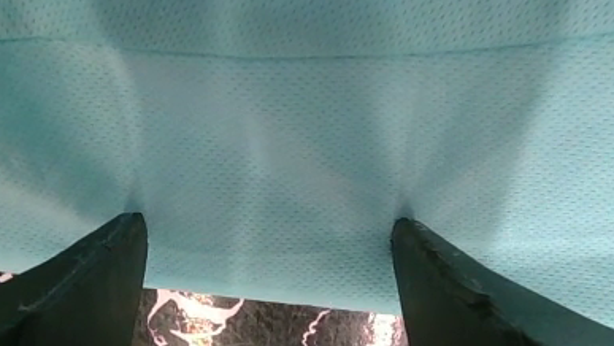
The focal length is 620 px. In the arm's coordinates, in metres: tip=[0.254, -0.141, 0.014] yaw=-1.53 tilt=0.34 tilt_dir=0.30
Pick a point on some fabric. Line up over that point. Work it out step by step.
Fabric: pixel (276, 13)
Going straight down, the gripper lands at: (269, 235)
Error right in the picture ≈ 0.001 m
Error up in the picture ≈ 0.055 m
Picture right, in the arm's axes = (cos(yaw), sin(yaw)) = (cos(-1.53), sin(-1.53)) = (0.041, -0.999)
Picture up, in the arm's axes = (-sin(yaw), cos(yaw)) = (0.999, 0.041)
Move = error right × picture right + error up × picture up = 0.001 × (0.041, -0.999) + 0.055 × (0.999, 0.041) = (0.055, 0.001) m
Goal = tip + move = (0.254, -0.141) + (0.055, 0.001) = (0.309, -0.140) m
Distance to move = √(0.055² + 0.001²) = 0.055 m
Lined up already (within 0.02 m)? 0.055 ≥ 0.02, so no
